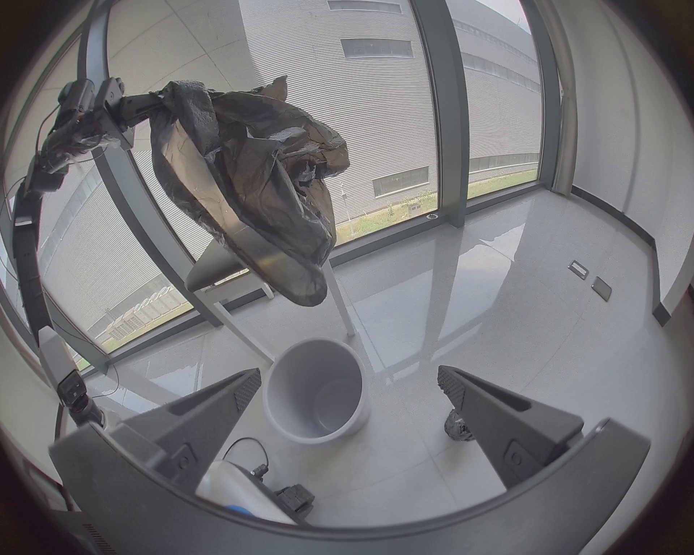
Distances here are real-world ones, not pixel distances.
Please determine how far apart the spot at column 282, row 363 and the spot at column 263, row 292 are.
around 61.7 cm

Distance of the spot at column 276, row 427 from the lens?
around 29.0 cm

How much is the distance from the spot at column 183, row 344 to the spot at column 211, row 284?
around 83.6 cm

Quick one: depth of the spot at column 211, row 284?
around 37.8 cm

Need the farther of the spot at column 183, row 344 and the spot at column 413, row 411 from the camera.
the spot at column 183, row 344

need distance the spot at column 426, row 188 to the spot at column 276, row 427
around 124.5 cm

